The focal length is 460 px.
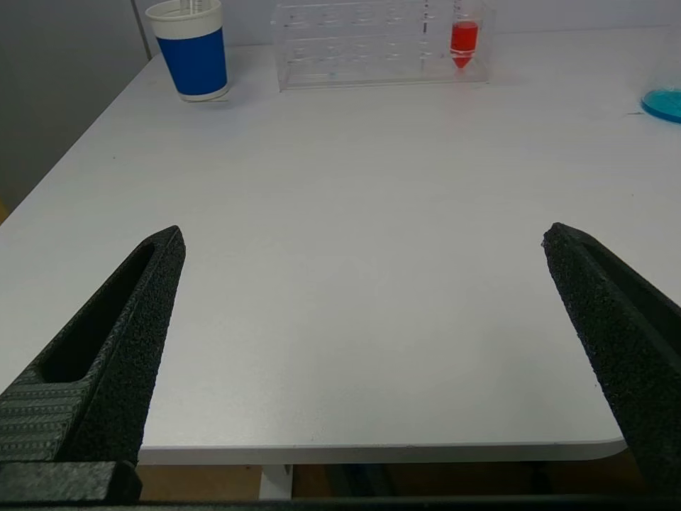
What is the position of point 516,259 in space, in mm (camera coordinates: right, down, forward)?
(120, 3, 314)

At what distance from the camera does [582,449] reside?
22.0cm

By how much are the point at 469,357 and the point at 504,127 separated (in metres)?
0.278

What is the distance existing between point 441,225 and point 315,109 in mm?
230

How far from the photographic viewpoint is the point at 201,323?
28.6 cm

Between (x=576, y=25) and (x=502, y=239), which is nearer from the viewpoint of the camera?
(x=502, y=239)

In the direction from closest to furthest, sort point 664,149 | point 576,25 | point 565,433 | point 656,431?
point 656,431 → point 565,433 → point 664,149 → point 576,25

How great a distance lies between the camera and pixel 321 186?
39.0 centimetres

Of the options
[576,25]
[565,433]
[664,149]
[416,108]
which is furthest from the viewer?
[576,25]

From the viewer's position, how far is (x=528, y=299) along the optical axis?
288 mm

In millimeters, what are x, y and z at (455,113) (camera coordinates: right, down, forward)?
(120, -148, 476)

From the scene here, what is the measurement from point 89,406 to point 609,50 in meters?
0.707

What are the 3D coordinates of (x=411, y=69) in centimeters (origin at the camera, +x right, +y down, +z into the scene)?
(8.4, -22.1, 54.2)

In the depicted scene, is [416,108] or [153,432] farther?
[416,108]

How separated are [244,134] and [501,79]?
30.4cm

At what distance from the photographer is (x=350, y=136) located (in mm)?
450

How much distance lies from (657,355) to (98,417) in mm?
95

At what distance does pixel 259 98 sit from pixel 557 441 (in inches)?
18.01

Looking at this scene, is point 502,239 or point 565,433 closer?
point 565,433

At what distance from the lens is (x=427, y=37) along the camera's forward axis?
57.6 cm

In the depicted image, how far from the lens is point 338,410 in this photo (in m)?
0.237

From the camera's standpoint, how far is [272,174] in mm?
408

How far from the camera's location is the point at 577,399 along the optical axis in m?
0.235
